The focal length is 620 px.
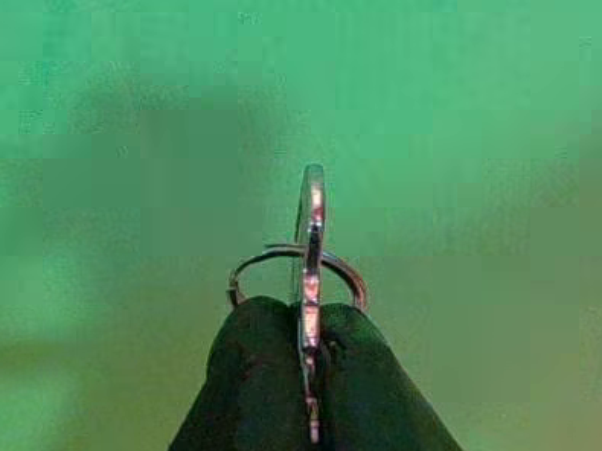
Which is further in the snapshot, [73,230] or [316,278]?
[73,230]

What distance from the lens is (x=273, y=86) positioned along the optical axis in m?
0.14

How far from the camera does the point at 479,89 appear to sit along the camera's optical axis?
158 millimetres

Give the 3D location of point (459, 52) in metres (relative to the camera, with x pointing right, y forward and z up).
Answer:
(0.036, 0.151, 0.040)

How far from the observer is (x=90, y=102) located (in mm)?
126

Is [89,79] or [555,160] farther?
[555,160]

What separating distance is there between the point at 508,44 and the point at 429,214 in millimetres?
45

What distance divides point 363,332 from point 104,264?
83 mm

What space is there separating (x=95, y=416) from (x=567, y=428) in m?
0.18

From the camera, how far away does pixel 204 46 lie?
129 mm

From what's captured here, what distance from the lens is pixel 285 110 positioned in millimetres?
142

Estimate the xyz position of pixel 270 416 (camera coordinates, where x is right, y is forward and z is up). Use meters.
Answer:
(-0.003, 0.068, -0.021)

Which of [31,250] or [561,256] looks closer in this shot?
[31,250]

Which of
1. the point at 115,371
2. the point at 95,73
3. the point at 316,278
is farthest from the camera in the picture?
the point at 115,371

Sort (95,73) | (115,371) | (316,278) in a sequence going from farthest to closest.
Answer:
(115,371), (95,73), (316,278)

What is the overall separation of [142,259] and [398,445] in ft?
0.32

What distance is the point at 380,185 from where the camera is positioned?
0.16 m

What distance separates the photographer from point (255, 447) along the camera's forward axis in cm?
6.4

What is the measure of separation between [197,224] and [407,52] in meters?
0.06

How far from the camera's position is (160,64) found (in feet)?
0.42

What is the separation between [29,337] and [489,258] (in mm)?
129

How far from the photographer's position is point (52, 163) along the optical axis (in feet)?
0.42

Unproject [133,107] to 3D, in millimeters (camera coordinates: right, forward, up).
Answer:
(-35, 130, 25)
